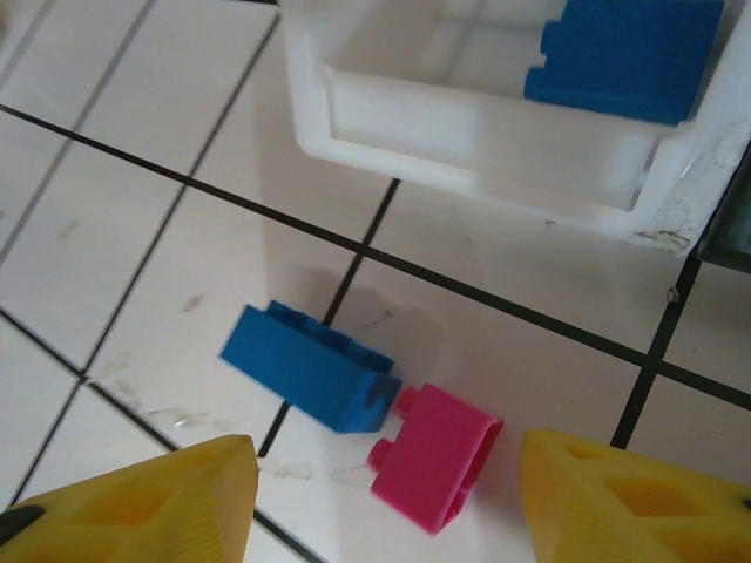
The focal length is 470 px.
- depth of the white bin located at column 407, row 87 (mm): 129
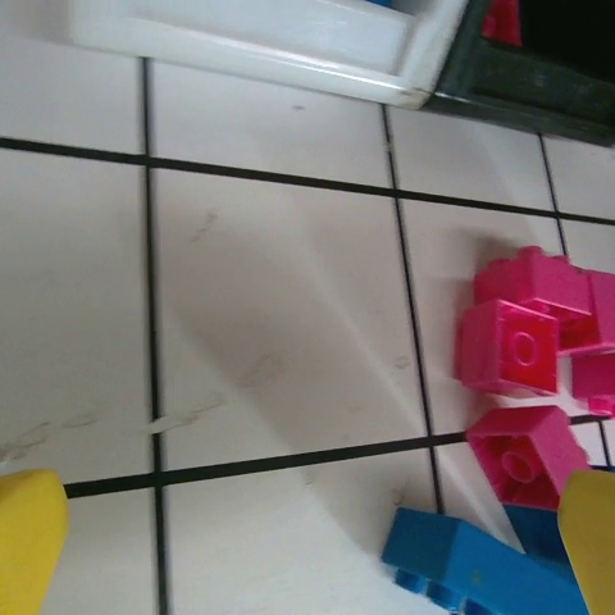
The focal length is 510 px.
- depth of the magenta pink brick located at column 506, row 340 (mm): 191
